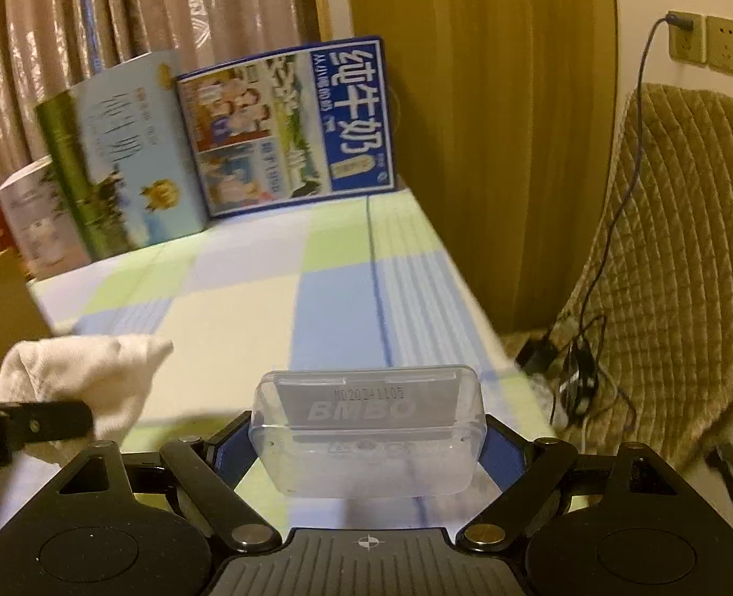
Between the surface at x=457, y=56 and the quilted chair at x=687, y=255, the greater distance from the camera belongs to the surface at x=457, y=56.
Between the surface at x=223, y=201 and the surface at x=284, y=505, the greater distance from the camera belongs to the surface at x=223, y=201.
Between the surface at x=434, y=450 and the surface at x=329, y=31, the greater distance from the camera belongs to the surface at x=329, y=31.
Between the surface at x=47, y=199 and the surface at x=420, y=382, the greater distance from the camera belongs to the surface at x=47, y=199.
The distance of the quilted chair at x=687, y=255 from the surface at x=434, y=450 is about 58 cm.
